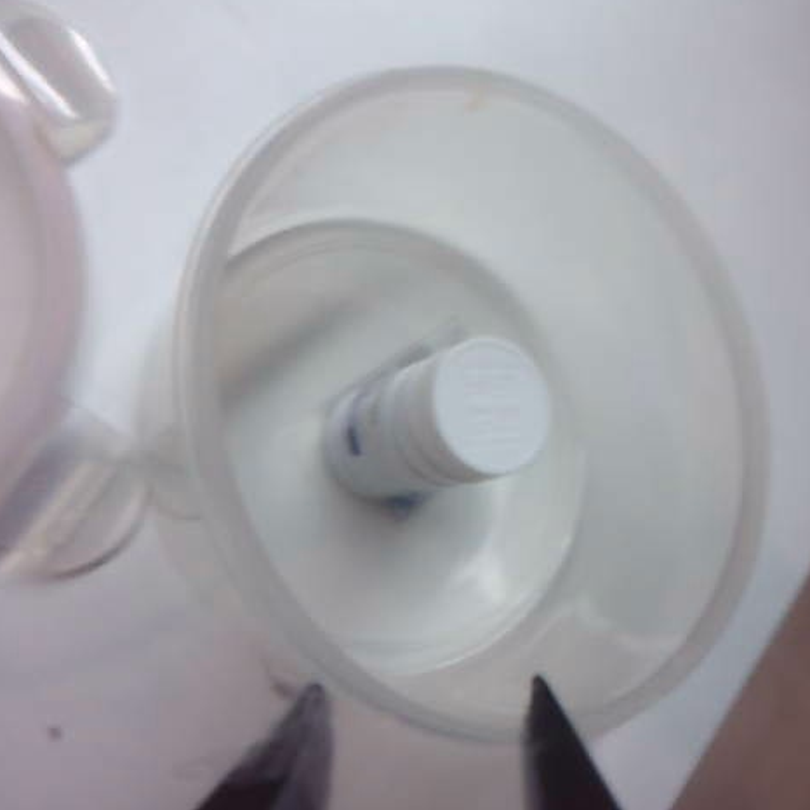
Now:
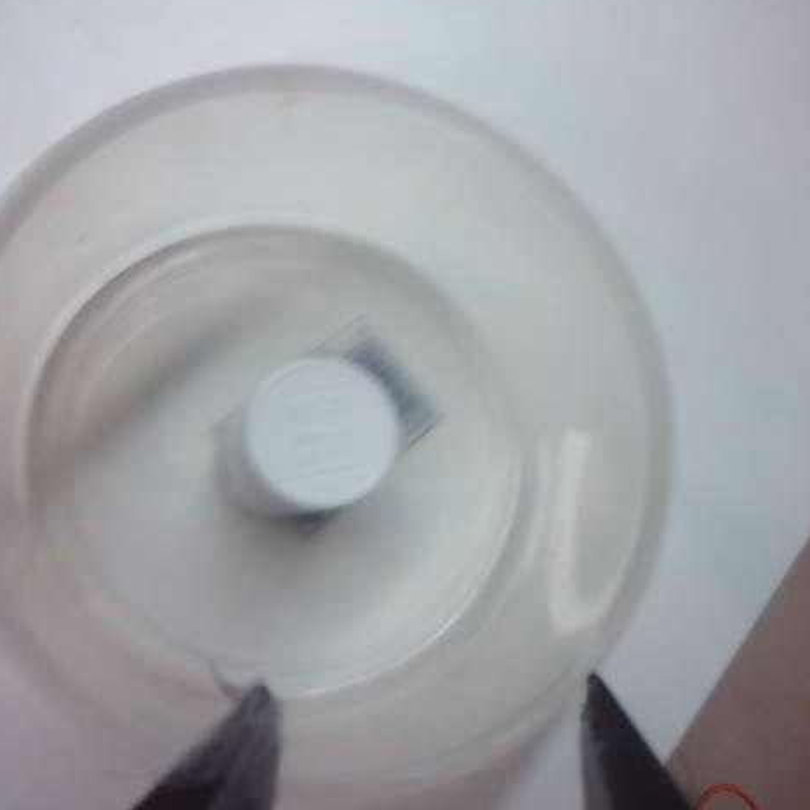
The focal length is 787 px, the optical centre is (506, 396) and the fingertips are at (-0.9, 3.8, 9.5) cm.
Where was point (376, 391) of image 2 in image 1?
[538, 374]
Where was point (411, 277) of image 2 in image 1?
[497, 290]
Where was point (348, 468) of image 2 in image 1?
[512, 441]
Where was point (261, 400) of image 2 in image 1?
[446, 367]
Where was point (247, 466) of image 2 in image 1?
[426, 429]
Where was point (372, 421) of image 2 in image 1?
[534, 402]
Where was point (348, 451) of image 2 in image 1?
[512, 426]
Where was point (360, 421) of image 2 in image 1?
[525, 400]
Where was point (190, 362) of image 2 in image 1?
[303, 340]
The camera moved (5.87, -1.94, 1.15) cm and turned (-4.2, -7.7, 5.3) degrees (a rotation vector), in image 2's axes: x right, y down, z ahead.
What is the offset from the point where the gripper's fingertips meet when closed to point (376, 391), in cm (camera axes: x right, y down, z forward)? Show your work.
Match in image 1: (538, 374)
Lens distortion: small
Corrected for the turn = (538, 374) rotated by (4.2, 7.7, -5.3) degrees = (641, 307)
Shift in x = 641 - 376 = 265 px
Pixels from centre = 641 - 506 = 135 px
Depth = (focal length * move right - pixels from centre * move ahead) / shift = (787 * 5.87 - 135 * 1.15) / 265 = (4619.69 - 155.25) / 265 = 4464.44 / 265 = 16.8 cm
Right of the camera = (x - centre x) * depth / focal length = (376 - 506) * 16.8 / 787 = -2.8 cm
Down from the camera = (y - centre y) * depth / focal length = (391 - 396) * 16.8 / 787 = -0.1 cm
Offset = (right, down, depth) - fingertips = (-2.8, -0.1, 16.8) - (-0.9, 3.8, 9.5) = (-1.9, -3.9, 7.3) cm
Between the fingers? no
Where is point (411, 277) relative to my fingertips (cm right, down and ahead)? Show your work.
Match in image 1: (497, 290)
Lens distortion: small
Corrected for the turn = (497, 290) rotated by (4.2, 7.7, -5.3) degrees = (591, 226)
Shift in x = 591 - 411 = 180 px
Pixels from centre = 591 - 506 = 85 px
Depth = (focal length * move right - pixels from centre * move ahead) / shift = (787 * 5.87 - 85 * 1.15) / 180 = (4619.69 - 97.75) / 180 = 4521.94 / 180 = 25.1 cm
Right of the camera = (x - centre x) * depth / focal length = (411 - 506) * 25.1 / 787 = -3.0 cm
Down from the camera = (y - centre y) * depth / focal length = (277 - 396) * 25.1 / 787 = -3.8 cm
Offset = (right, down, depth) - fingertips = (-3.0, -3.8, 25.1) - (-0.9, 3.8, 9.5) = (-2.1, -7.6, 15.6) cm
Between the fingers? no
